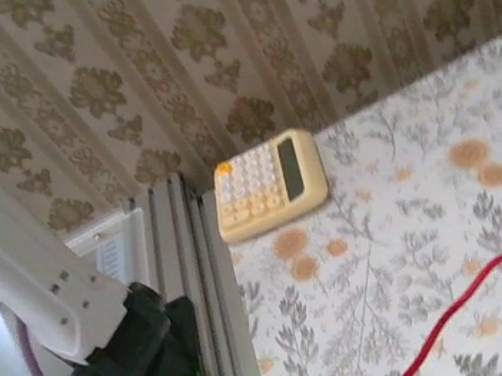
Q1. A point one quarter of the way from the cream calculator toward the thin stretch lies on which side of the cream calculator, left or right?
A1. right

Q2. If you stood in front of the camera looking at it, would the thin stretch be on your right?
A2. no

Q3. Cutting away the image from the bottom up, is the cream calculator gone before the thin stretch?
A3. no

